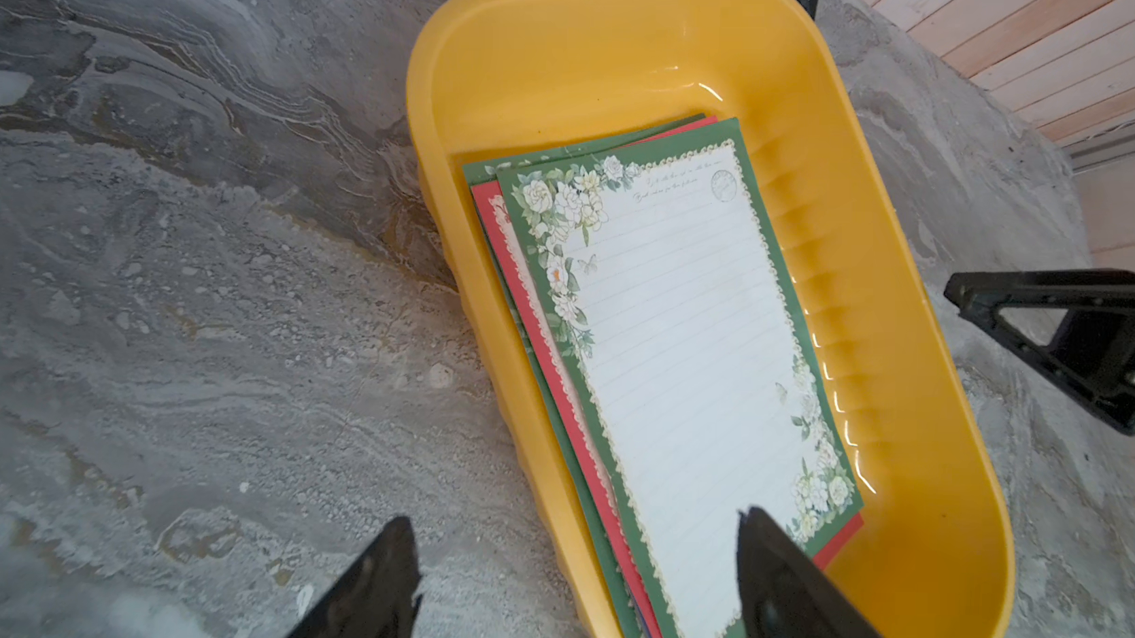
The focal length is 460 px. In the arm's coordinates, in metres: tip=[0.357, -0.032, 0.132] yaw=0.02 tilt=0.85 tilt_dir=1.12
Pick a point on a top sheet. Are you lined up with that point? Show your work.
Top sheet: pixel (686, 347)
Going straight down, the gripper lands at: (456, 468)
Offset right in the image ≈ 0.109 m
Offset up in the image ≈ 0.050 m
Image right, in the arm's axes = (cos(yaw), sin(yaw)) = (cos(0.02), sin(0.02)) = (1.000, 0.020)
Image up, in the arm's axes = (-sin(yaw), cos(yaw)) = (-0.020, 1.000)
Move = offset right × image right + offset up × image up = 0.109 × (1.000, 0.020) + 0.050 × (-0.020, 1.000) = (0.108, 0.052) m
New position = tip + move = (0.357, -0.032) + (0.108, 0.052) = (0.465, 0.020) m
Length of the move = √(0.108² + 0.052²) = 0.120 m
Lined up (within 0.02 m)? 0.120 ≥ 0.02, so no
